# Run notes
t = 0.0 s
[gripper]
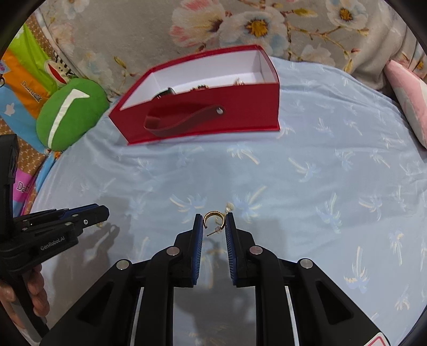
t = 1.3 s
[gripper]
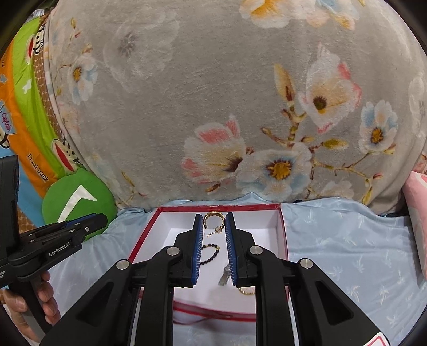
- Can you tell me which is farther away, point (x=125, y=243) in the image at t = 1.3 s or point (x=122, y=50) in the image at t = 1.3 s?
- point (x=125, y=243) in the image at t = 1.3 s
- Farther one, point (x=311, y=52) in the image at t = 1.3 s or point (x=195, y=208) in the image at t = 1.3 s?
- point (x=195, y=208) in the image at t = 1.3 s
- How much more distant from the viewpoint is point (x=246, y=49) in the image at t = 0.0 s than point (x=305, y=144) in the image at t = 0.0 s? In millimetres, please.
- 89 mm
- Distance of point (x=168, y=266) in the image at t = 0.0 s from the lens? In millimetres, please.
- 64 mm
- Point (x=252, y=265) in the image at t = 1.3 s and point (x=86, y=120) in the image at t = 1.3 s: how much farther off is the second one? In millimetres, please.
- 318 mm
